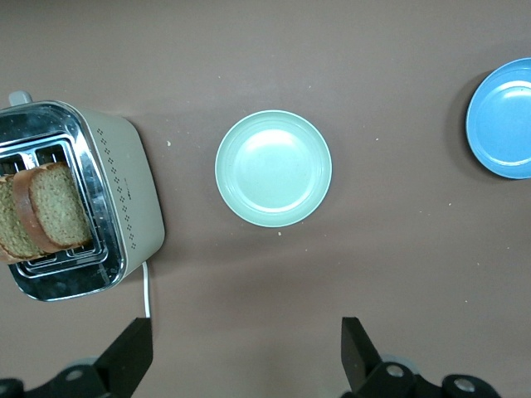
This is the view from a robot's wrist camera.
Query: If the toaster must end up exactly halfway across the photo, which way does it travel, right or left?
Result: Right.
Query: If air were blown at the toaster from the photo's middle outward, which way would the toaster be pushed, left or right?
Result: Left.
